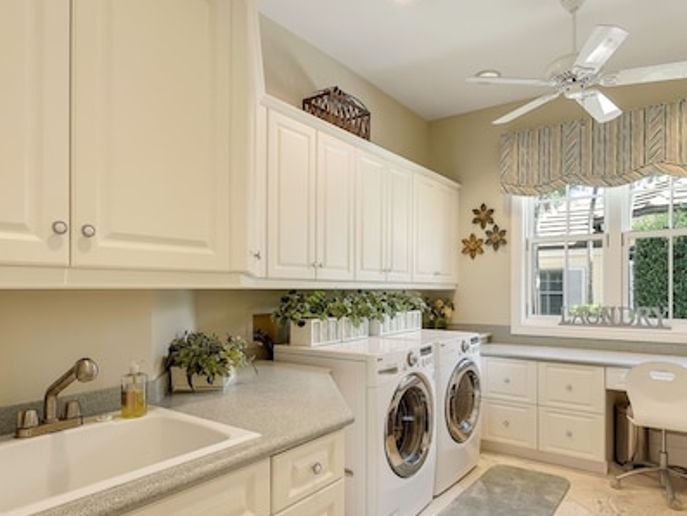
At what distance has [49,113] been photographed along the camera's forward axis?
1.17 meters

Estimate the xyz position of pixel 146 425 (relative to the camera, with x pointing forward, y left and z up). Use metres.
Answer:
(1.53, 0.64, -0.55)

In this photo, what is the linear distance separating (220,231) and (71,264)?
0.43 m

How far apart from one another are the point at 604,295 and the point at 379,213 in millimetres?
1988

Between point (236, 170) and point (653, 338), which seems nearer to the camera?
point (236, 170)

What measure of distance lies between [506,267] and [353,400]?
2220 millimetres

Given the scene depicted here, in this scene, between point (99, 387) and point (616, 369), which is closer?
point (99, 387)

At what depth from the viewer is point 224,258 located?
1.52 m

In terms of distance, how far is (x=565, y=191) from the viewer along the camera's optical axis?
372cm

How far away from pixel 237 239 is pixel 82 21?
69cm

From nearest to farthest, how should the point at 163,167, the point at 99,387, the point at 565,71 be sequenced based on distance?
the point at 163,167 → the point at 99,387 → the point at 565,71

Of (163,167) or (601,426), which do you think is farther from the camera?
(601,426)

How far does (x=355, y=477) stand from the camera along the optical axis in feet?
7.46

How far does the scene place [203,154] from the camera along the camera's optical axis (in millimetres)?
1480

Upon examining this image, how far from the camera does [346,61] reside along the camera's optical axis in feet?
10.9

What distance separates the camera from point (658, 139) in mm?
3169

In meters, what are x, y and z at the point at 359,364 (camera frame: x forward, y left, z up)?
(2.28, -0.09, -0.54)

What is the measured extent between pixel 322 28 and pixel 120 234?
2.16m

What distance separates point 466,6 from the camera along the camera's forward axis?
259 cm

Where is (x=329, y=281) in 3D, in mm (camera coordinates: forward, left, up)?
(2711, 69, -144)

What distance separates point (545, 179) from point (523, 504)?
2.45m

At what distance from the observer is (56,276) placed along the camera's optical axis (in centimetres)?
118

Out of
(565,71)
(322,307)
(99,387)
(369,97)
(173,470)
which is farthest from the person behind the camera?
(369,97)
